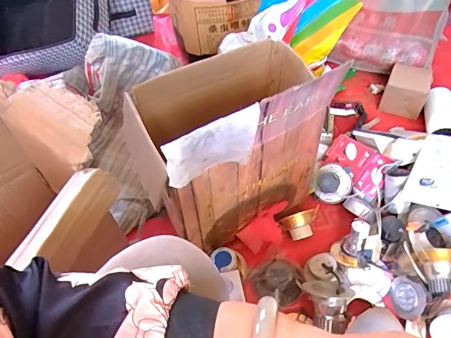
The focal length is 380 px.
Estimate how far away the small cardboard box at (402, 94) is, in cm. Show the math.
Endpoints: (414, 66), (398, 116)
Real span ≈ 15.4 cm
Span in the image = √((414 − 398)² + (116 − 66)²) = 52 px
Distance from the camera = focal length × real span / span in the image = 380 × 15.4 / 52 = 112.5 cm
